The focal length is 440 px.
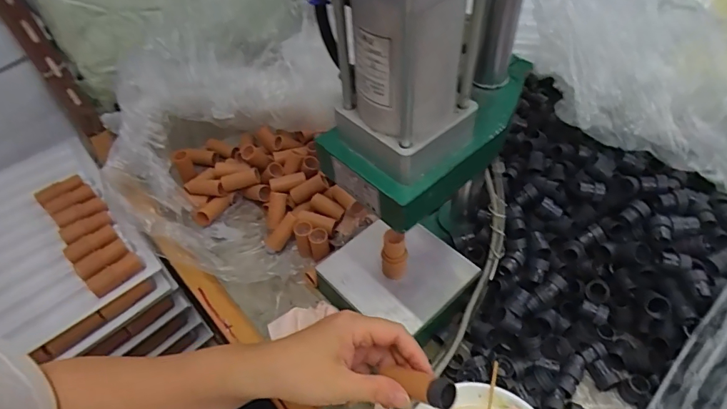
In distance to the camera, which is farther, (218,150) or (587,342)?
(218,150)

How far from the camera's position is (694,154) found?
1.436 feet

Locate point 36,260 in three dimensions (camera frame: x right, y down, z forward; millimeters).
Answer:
(-388, 67, 528)

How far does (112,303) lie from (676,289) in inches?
22.83

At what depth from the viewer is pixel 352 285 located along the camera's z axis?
0.45 meters

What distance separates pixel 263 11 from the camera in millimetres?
675

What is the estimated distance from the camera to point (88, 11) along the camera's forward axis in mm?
600

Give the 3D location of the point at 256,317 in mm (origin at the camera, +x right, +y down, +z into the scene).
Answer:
(-116, 122, 484)

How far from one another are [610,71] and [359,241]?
310mm

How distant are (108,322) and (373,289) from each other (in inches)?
12.28

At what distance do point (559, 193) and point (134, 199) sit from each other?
19.10 inches

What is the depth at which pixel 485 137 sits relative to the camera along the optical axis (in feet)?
1.06

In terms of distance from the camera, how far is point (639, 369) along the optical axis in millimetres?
403

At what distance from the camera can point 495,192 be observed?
46.1 centimetres

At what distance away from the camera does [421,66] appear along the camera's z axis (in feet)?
0.81

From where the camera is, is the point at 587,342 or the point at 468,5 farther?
the point at 587,342

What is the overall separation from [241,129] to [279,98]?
4.32 inches

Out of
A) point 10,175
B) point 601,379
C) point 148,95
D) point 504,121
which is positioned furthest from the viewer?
point 10,175

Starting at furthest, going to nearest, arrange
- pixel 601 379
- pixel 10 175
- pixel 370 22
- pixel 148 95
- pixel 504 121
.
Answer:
pixel 10 175 > pixel 148 95 > pixel 601 379 > pixel 504 121 > pixel 370 22

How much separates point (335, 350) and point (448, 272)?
0.16m

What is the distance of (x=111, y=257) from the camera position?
0.51 metres

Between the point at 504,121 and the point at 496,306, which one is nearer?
the point at 504,121

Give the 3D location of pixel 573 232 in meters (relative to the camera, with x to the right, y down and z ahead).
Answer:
(0.217, 0.029, 0.459)
